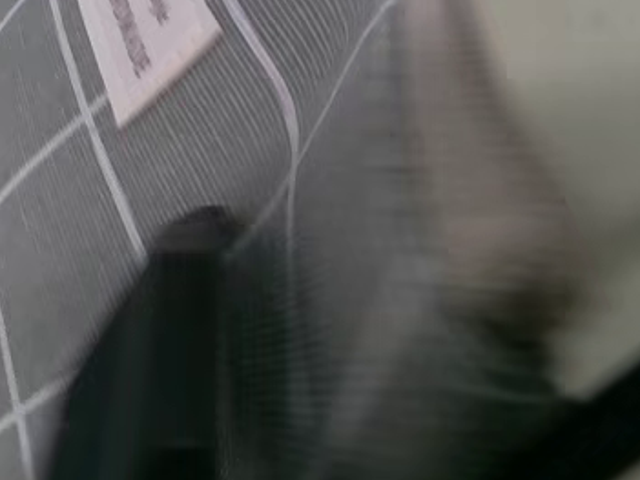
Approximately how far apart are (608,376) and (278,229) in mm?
42

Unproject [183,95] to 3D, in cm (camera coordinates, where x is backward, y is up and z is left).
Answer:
(-11.2, 2.3, 2.2)

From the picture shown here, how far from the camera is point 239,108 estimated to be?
0.105 metres

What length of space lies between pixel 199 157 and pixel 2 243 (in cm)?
4.8

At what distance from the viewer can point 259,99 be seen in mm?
104

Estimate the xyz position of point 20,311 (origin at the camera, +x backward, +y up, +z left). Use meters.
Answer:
(-0.121, -0.013, 0.052)

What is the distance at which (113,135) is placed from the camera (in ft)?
0.386

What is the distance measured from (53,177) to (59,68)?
22 millimetres

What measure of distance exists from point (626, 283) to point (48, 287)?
0.087 metres

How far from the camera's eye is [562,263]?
0.081 meters

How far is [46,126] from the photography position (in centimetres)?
12.8

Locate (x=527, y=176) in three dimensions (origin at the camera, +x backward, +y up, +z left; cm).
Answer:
(-8.4, 0.7, -2.3)

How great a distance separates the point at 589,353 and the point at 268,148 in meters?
0.048

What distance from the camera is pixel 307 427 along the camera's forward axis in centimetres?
8.3

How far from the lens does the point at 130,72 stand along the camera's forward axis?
119 millimetres

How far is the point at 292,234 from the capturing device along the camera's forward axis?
3.74 inches

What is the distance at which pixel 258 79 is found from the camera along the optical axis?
104 mm

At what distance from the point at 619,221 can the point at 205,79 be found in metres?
0.062
